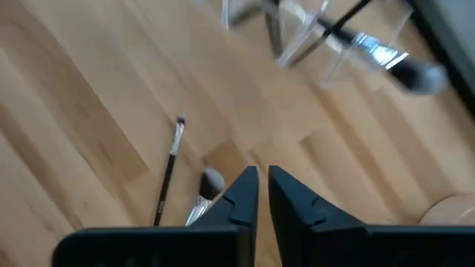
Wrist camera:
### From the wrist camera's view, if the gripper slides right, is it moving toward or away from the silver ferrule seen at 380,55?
toward

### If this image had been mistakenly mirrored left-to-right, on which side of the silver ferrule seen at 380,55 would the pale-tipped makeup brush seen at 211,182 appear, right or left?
right

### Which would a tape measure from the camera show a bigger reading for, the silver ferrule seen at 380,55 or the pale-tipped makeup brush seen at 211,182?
the pale-tipped makeup brush

